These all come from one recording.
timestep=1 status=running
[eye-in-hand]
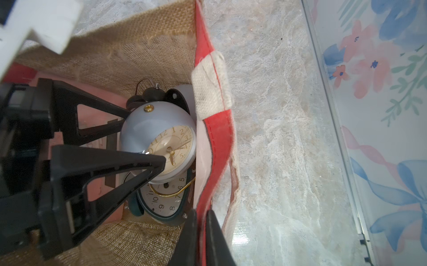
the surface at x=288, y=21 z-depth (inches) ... 15
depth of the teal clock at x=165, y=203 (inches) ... 8
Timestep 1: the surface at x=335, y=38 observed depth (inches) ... 14
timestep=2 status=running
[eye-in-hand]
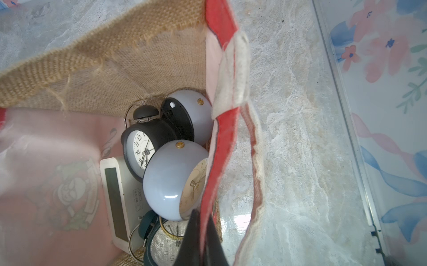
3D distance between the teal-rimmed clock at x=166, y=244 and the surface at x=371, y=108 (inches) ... 17
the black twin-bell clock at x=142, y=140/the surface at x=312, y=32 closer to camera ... black twin-bell clock at x=142, y=140
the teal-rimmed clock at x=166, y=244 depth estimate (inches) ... 8
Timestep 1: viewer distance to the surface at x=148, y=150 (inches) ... 6
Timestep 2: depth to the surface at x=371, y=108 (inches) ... 12
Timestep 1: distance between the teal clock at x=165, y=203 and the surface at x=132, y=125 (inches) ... 4
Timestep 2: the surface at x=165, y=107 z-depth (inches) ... 9
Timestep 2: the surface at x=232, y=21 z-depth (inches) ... 3
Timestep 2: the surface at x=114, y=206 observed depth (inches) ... 10
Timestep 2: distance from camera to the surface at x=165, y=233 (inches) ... 8
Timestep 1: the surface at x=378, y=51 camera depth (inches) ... 11
